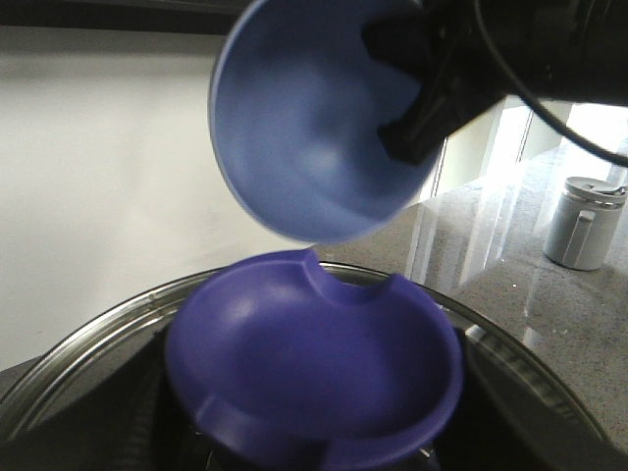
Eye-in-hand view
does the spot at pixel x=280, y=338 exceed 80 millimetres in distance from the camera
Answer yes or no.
yes
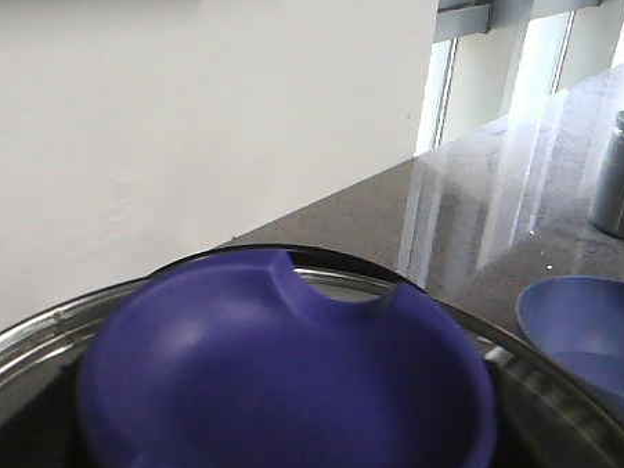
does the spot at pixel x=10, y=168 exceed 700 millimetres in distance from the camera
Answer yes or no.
no
